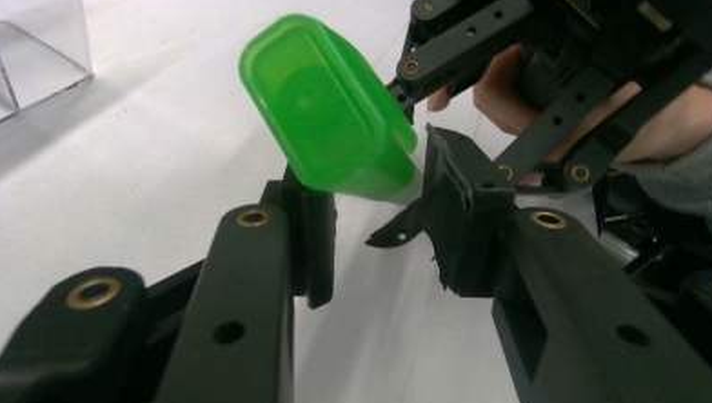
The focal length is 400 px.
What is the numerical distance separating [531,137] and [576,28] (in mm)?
42

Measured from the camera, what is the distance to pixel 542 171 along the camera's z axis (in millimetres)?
134

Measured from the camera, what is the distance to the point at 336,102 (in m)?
0.069

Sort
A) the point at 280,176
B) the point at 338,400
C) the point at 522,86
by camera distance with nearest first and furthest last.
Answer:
the point at 338,400, the point at 522,86, the point at 280,176

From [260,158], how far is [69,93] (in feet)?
0.319

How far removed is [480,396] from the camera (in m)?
0.173

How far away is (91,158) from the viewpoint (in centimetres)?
17.5

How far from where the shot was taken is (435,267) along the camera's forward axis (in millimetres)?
208

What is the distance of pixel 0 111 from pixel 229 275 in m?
0.185

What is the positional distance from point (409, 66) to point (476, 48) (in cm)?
2.4

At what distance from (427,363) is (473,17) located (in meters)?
0.141

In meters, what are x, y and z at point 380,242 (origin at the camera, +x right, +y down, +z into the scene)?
(0.008, 0.013, 0.125)

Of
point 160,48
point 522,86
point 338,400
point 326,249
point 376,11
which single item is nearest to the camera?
point 326,249

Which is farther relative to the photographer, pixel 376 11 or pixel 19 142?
pixel 376 11

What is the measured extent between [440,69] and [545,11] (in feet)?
0.142

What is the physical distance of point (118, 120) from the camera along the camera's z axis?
0.630 ft

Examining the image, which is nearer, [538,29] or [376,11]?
[538,29]

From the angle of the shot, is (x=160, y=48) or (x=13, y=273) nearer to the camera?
(x=13, y=273)

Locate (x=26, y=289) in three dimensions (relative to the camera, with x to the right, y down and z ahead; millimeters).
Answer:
(-116, 31, 136)

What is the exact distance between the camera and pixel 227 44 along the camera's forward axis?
25.9 cm

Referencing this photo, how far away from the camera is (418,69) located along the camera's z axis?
138mm

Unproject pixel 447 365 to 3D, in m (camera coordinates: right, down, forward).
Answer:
(0.041, 0.074, 0.177)

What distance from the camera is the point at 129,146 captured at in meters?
0.186
